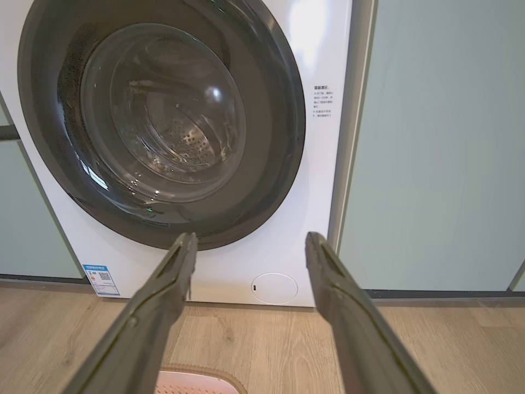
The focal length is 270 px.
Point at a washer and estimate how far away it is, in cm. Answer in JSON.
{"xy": [173, 94], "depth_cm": 47.4}
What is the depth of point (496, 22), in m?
0.382
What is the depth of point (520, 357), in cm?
54.5
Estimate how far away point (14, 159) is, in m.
0.552
